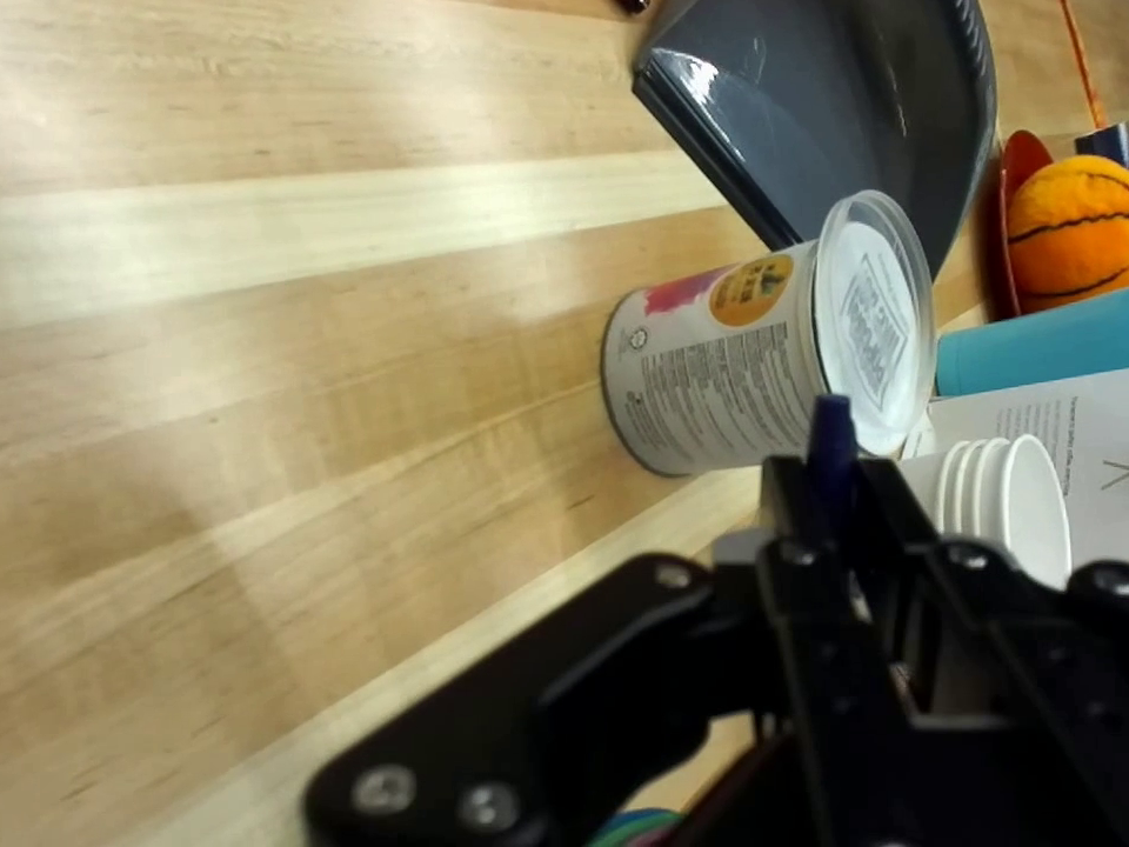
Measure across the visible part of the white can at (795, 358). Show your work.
Real size ≈ 12.2 cm
Endpoints: (619, 436), (929, 299)
Apparent size = √((929 - 619)² + (436 - 299)²) = 339 px
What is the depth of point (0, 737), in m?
0.17
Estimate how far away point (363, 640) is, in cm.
22.7
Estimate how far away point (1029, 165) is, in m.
0.75
